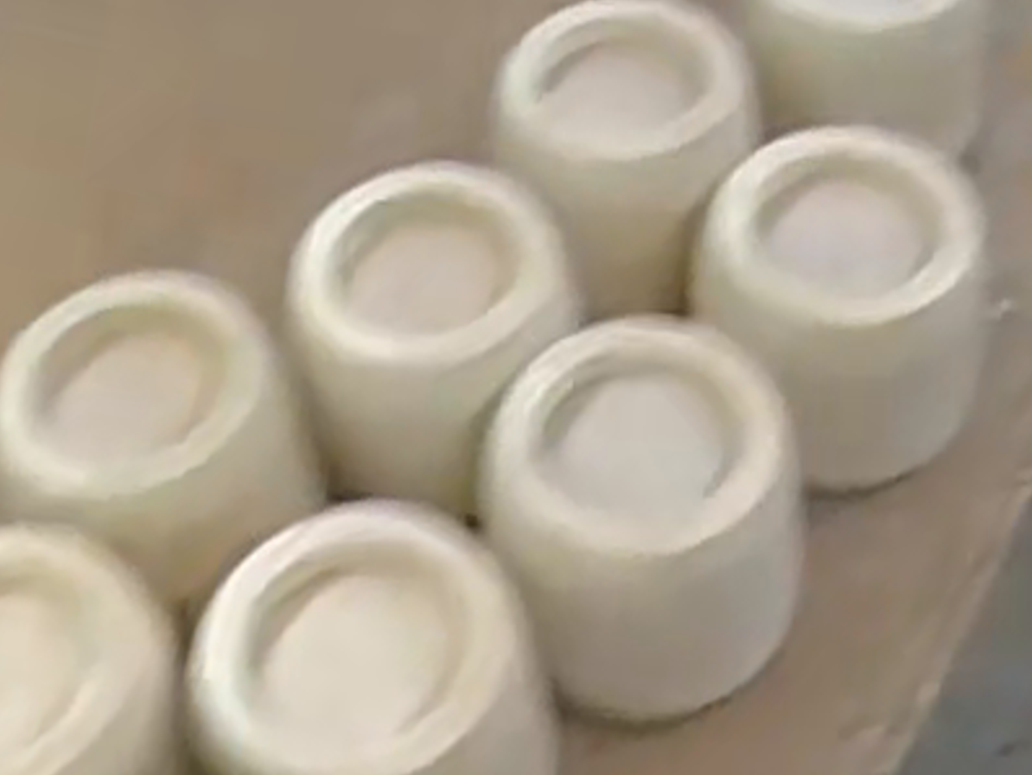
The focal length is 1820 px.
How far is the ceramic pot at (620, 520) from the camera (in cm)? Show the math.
Opposite edges: (640, 315), (640, 725)
Physical span ≈ 18.0 cm
Apparent span = 725 - 315 = 410 px
Depth = focal length * physical span / apparent span = 1820 * 18.0 / 410 = 79.9 cm
